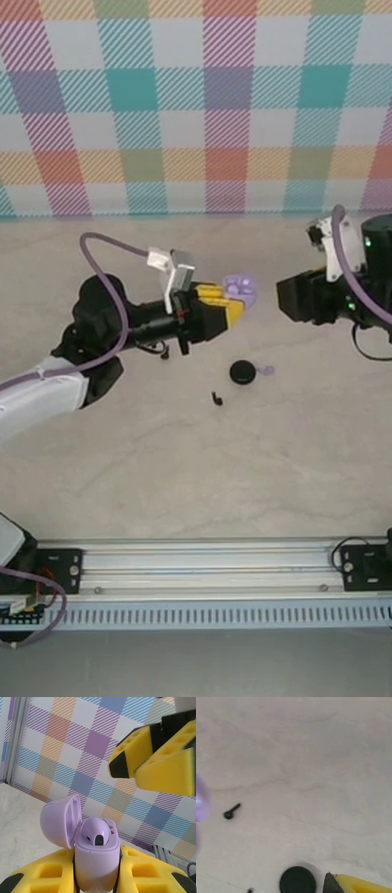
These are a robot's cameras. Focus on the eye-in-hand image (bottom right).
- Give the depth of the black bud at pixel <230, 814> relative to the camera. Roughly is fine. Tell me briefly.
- 458 mm, roughly.
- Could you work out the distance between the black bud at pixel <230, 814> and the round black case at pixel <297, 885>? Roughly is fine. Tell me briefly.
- About 149 mm apart.
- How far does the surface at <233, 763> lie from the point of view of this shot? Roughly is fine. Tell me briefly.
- Looks like 511 mm.
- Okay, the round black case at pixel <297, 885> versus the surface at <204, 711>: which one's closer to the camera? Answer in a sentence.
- The round black case at pixel <297, 885> is nearer.
